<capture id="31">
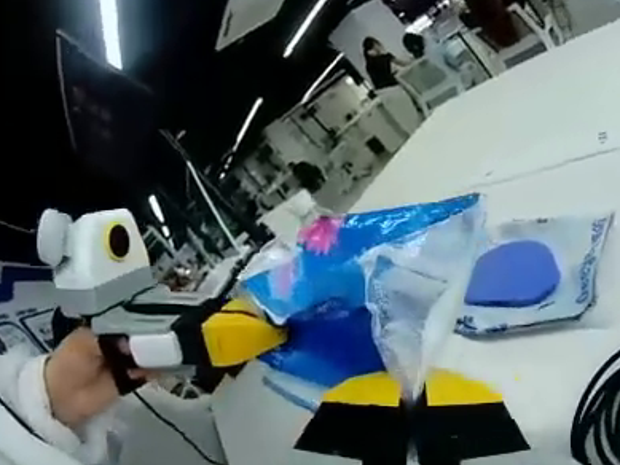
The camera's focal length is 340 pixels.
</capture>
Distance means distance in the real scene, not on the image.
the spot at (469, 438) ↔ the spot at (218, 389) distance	31.4 inches
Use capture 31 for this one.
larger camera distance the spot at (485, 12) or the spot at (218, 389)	the spot at (485, 12)
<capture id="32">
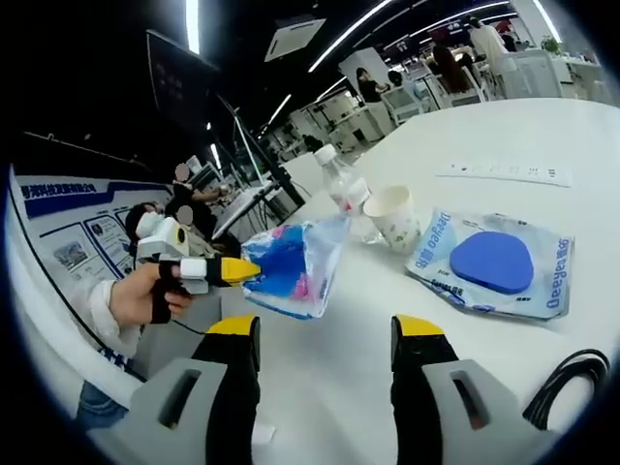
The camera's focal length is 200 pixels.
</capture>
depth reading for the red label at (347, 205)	12.0 inches
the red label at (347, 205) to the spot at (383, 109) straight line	140.0 inches
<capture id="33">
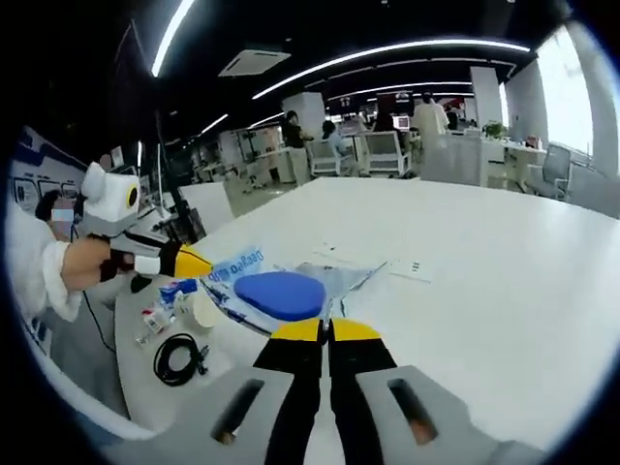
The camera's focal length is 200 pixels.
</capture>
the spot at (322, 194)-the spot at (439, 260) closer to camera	the spot at (439, 260)
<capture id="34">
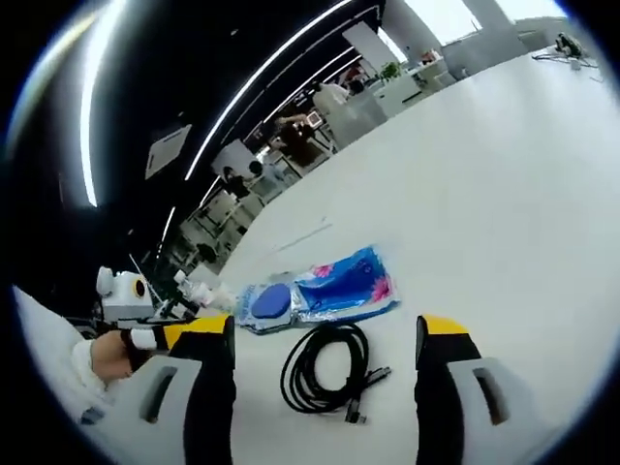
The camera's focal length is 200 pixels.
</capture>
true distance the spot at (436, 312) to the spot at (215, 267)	201.8 inches
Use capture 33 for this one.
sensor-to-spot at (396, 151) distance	86.9 inches
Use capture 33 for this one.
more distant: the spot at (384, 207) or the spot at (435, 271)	the spot at (384, 207)
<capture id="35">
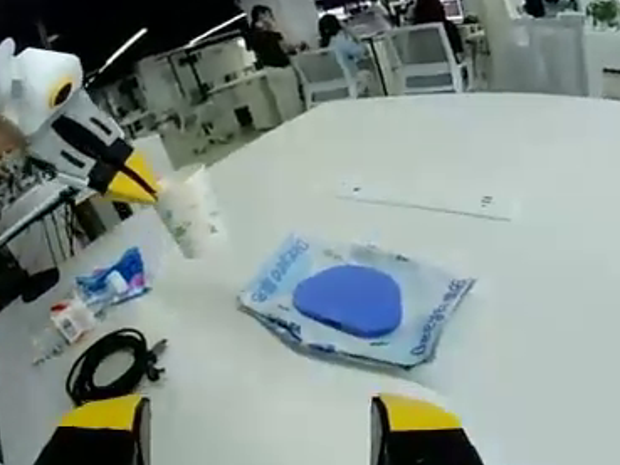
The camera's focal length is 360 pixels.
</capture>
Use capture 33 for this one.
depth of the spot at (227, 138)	181.5 inches
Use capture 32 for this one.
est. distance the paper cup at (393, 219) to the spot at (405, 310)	4.4 inches
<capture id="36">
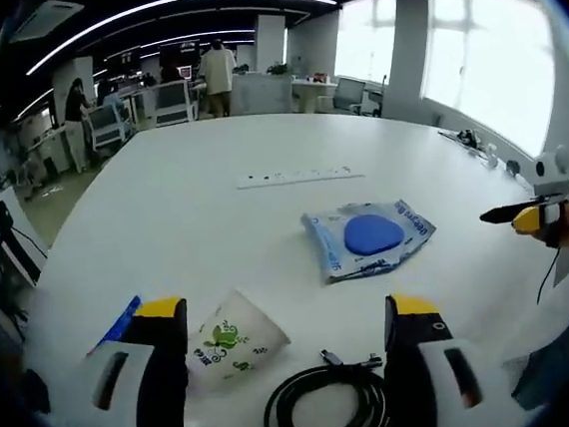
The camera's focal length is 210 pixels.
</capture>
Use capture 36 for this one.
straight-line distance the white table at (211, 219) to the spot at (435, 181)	23.1 inches
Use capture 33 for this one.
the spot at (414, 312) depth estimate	10.8 inches
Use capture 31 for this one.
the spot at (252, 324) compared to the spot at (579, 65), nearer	the spot at (252, 324)
